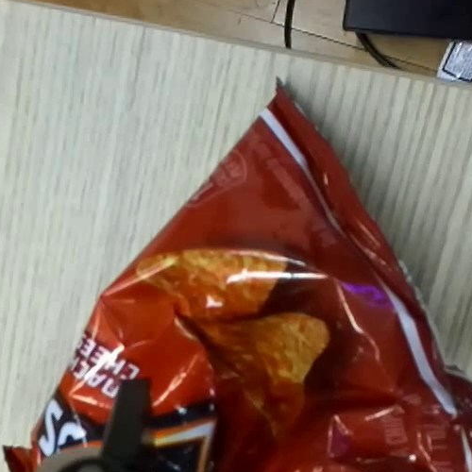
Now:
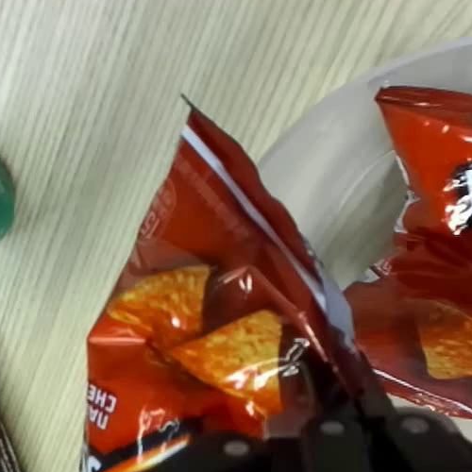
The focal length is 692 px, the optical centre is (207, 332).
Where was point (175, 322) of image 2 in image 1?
moved
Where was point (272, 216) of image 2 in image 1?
moved
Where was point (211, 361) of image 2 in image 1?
moved
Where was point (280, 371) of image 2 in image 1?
moved
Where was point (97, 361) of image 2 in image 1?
moved
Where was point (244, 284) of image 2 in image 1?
moved
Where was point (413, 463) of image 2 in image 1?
on the gripper
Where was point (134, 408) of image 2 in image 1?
moved
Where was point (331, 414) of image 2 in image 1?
on the gripper
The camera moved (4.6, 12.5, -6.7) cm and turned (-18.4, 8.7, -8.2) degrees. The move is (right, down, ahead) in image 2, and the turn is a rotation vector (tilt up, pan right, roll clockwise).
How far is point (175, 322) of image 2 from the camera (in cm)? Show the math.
In image 1: it moved, so can't triangulate
Estimated depth ≈ 16.3 cm
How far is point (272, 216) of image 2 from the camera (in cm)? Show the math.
In image 1: it moved, so can't triangulate
Estimated depth ≈ 16.2 cm
